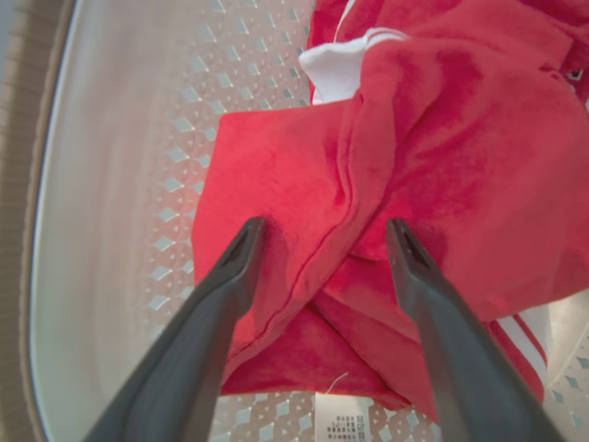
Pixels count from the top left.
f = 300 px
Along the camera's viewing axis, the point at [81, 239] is 10cm out.
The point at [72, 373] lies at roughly 10cm from the camera.
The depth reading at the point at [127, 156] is 10cm.
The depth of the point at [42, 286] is 9cm.
